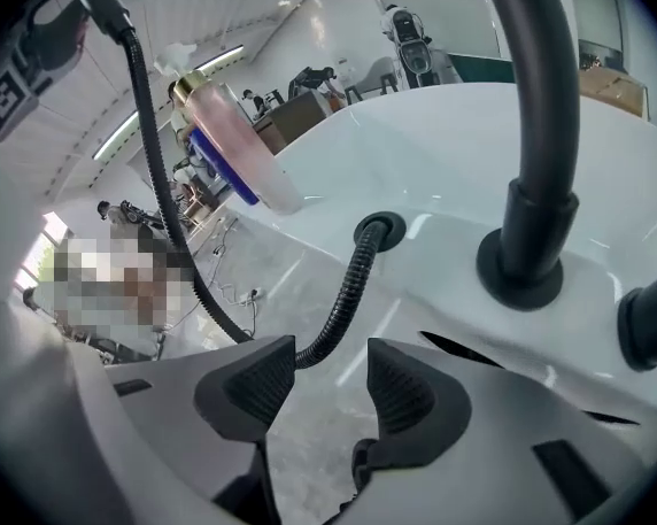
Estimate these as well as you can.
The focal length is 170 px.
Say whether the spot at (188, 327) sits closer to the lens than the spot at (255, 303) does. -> no
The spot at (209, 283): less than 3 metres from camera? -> yes
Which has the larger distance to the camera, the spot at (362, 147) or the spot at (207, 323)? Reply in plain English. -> For the spot at (362, 147) versus the spot at (207, 323), the deeper object is the spot at (207, 323).
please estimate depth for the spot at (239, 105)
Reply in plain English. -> From the viewpoint of this photo, the spot at (239, 105) is 3.79 metres away.
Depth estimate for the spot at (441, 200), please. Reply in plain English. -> The depth of the spot at (441, 200) is 0.66 metres.
